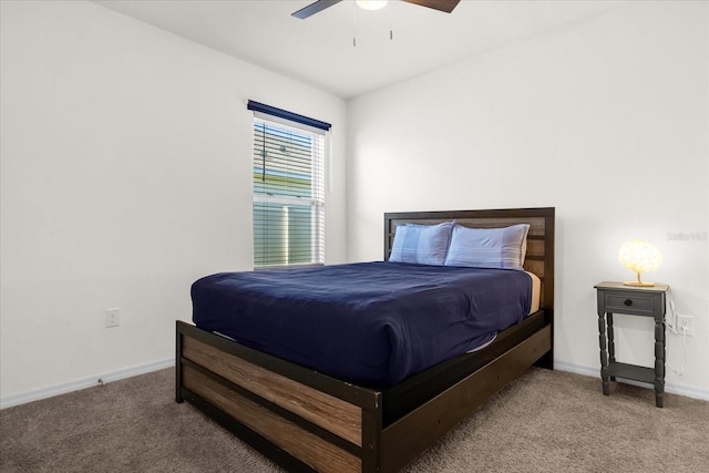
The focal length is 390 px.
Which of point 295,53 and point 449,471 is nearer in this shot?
point 449,471

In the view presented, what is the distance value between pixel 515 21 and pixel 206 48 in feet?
7.92

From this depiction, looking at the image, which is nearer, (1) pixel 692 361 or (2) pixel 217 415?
(2) pixel 217 415

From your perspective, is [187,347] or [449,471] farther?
[187,347]

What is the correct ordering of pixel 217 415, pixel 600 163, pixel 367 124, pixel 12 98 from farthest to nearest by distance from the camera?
pixel 367 124
pixel 600 163
pixel 12 98
pixel 217 415

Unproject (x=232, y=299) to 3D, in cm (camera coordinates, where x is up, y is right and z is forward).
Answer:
(-32, -61, 196)

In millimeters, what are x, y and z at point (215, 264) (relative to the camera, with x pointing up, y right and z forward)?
(-234, -1175, 3305)

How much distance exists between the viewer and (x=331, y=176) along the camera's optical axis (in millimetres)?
4301

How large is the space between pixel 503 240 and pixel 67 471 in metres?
2.79

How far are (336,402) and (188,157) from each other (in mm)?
2462

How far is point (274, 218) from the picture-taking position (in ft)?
12.5

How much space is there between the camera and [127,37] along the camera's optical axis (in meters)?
2.78

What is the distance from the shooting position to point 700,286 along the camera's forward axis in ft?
7.83

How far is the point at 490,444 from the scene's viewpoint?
1.82 m

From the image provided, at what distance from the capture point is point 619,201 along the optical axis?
8.73ft

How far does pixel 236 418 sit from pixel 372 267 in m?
1.50

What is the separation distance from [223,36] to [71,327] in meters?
2.35

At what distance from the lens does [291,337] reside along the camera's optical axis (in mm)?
1611

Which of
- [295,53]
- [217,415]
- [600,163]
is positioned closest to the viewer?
[217,415]

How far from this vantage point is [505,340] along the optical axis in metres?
2.24

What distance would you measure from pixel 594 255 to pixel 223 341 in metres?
2.52

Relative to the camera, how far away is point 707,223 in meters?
2.36

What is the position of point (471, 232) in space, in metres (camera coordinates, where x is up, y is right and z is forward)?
(0.04, 0.93, 3.10)
